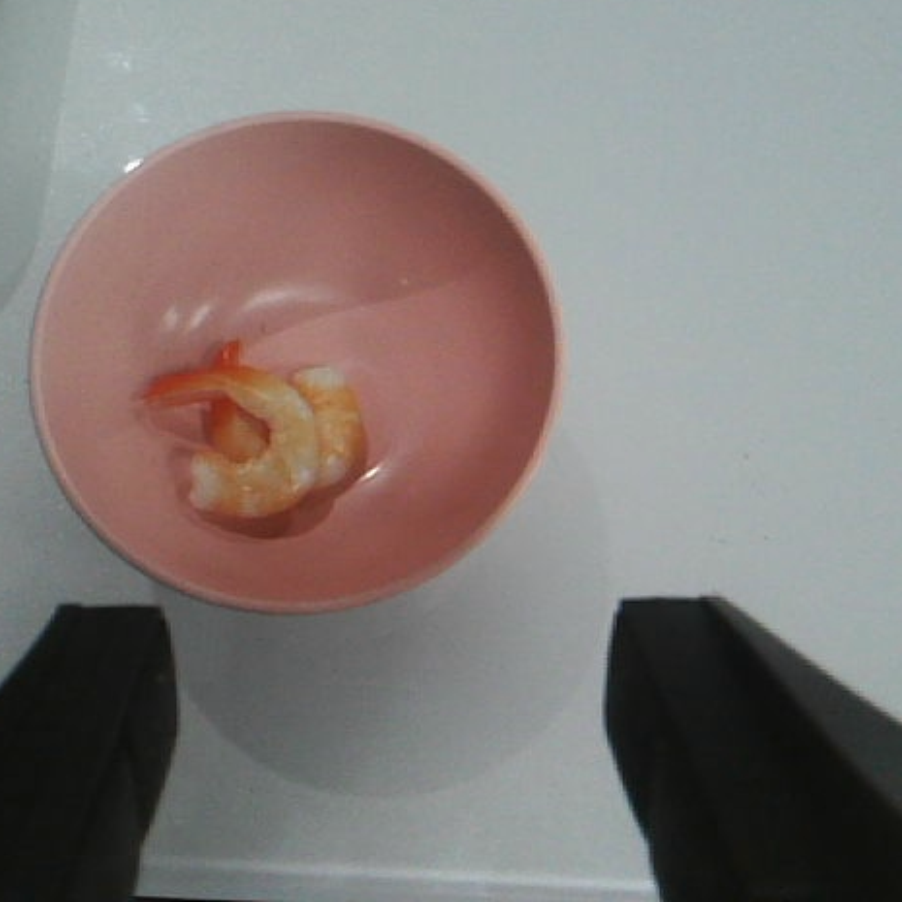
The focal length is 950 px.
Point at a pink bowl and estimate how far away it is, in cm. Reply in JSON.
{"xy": [319, 237], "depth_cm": 29.3}
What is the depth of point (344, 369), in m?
0.296
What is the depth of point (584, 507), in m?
0.293
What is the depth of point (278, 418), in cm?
27.9
